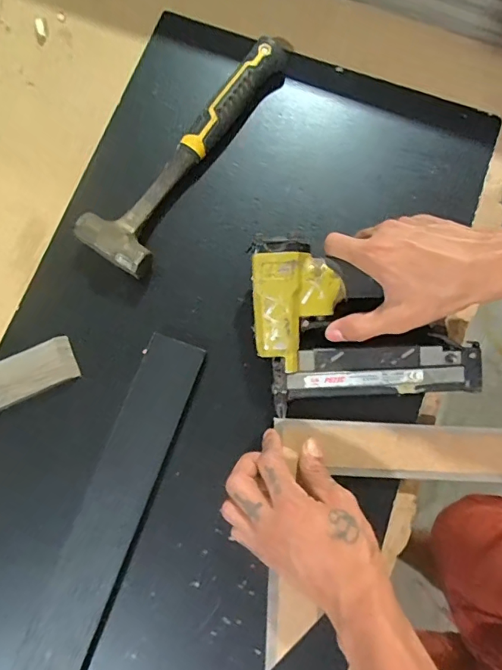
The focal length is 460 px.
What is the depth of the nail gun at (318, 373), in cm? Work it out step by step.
Edges: (255, 347), (480, 349)
Actual size across the view ≈ 20.0 cm
Size in pixels = √((480 - 255)² + (349 - 347)²) = 225 px
Depth = focal length × actual size / size in pixels = 460 × 20.0 / 225 = 40.9 cm
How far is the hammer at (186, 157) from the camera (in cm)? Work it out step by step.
Edges: (263, 37), (107, 261)
Actual size across the view ≈ 26.9 cm
Size in pixels = √((263 - 107)² + (261 - 37)²) = 273 px
Depth = focal length × actual size / size in pixels = 460 × 26.9 / 273 = 45.3 cm
